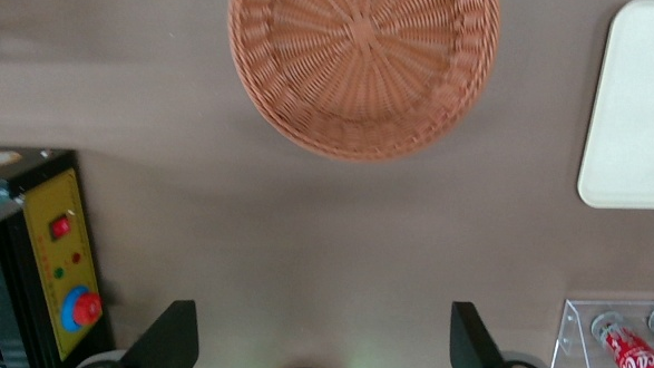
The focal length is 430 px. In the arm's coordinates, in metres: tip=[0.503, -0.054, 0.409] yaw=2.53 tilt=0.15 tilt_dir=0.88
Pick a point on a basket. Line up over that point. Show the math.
Basket: at (364, 10)
Where the gripper would land: (351, 114)
Error right in the image ≈ 0.018 m
Error up in the image ≈ 0.121 m
Image right, in the arm's axes = (cos(yaw), sin(yaw)) = (cos(2.53), sin(2.53)) = (-0.819, 0.574)
Image up, in the arm's axes = (-sin(yaw), cos(yaw)) = (-0.574, -0.819)
Move = error right × image right + error up × image up = 0.018 × (-0.819, 0.574) + 0.121 × (-0.574, -0.819) = (-0.084, -0.089) m
Target = tip + move = (0.503, -0.054) + (-0.084, -0.089) = (0.419, -0.143) m
Distance to move = √((-0.084)² + (-0.089)²) = 0.122 m
Already lined up (within 0.02 m)? 0.122 ≥ 0.02, so no
